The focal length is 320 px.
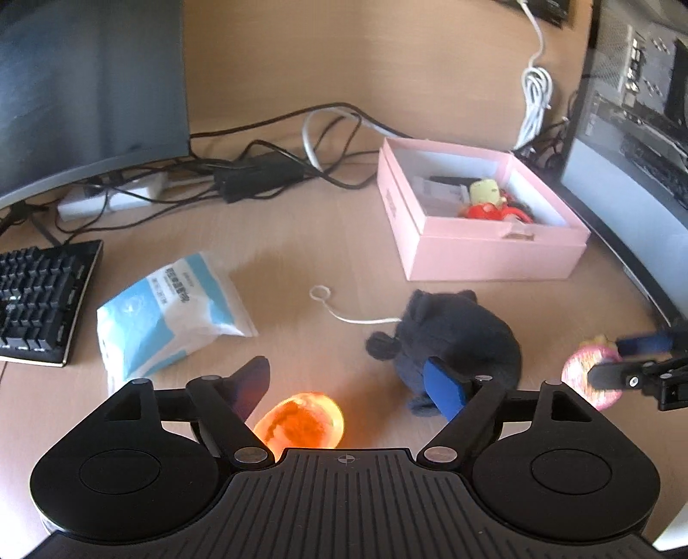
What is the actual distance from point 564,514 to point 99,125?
16.42 inches

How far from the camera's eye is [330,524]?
42 mm

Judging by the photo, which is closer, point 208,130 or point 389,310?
point 389,310

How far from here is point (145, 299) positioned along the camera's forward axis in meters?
0.202

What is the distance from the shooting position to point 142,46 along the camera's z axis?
0.200 meters

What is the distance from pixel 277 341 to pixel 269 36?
0.380 metres

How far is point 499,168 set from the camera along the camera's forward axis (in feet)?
1.352

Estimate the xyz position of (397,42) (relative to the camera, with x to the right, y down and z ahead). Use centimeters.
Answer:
(7.7, -32.9, 34.3)

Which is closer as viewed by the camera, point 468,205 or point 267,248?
point 267,248

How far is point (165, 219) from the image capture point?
0.356m

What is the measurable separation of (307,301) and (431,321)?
133 mm

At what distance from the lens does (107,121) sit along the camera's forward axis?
0.781 feet

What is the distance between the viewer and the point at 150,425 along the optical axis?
0.206 ft

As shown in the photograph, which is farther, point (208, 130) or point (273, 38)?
point (208, 130)

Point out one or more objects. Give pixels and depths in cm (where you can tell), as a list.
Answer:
- white loop cord (356, 322)
- pink box (482, 250): 27.4 cm
- black plush toy (452, 344): 16.4 cm
- glowing orange ball (301, 419)
- keyboard (39, 297)

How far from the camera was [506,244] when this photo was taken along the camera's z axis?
268 mm

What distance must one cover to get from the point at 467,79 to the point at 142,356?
520mm

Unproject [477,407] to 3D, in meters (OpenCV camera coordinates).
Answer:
(0.038, 0.035, 0.078)
